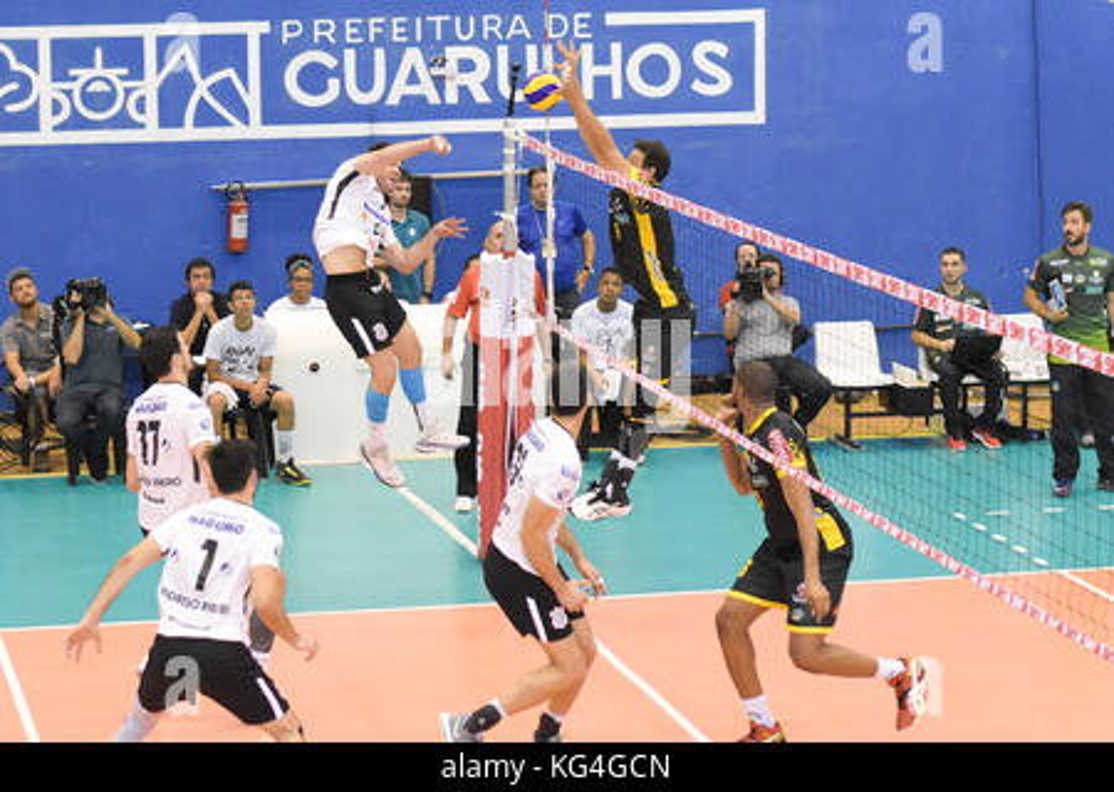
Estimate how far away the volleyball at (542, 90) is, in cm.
1146.1
